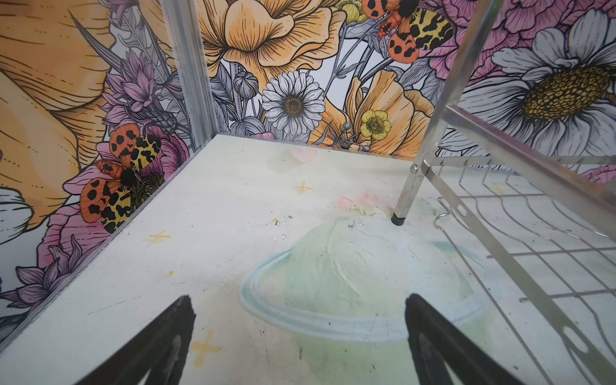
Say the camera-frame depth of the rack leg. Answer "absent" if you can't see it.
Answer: roughly 28.0 centimeters
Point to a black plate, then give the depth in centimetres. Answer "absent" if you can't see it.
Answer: absent
